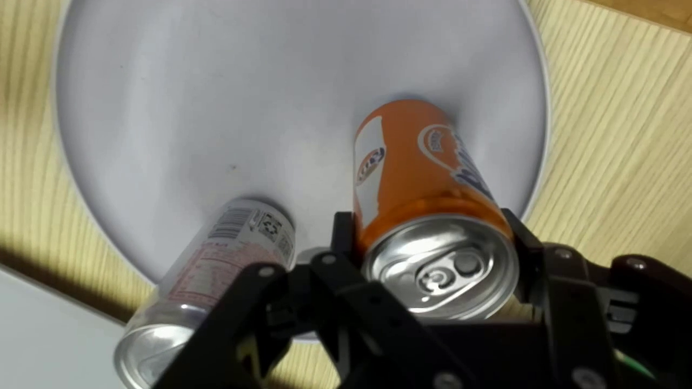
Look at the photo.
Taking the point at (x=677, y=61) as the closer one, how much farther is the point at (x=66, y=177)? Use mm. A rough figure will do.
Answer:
43
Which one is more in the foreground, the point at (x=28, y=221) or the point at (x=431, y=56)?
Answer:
point at (x=431, y=56)
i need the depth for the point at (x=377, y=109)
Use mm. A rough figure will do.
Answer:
212
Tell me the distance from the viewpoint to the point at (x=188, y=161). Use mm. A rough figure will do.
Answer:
231
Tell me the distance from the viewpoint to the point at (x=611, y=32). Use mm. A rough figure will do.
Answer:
198
